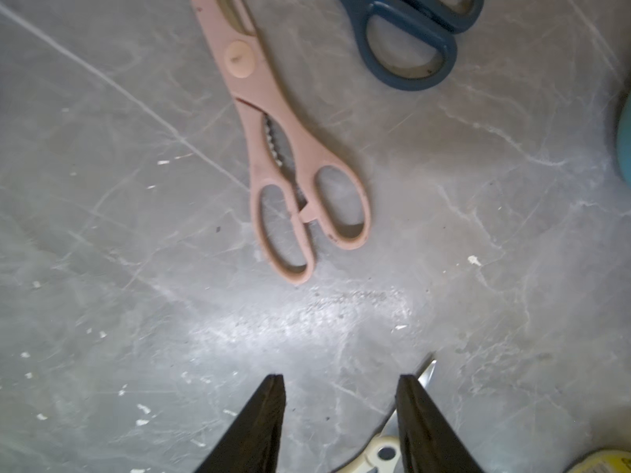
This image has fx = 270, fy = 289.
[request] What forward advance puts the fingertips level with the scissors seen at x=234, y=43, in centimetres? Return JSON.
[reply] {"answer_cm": 11.5}
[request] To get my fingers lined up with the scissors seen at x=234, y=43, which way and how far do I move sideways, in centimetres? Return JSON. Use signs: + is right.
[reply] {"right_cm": -5.7}
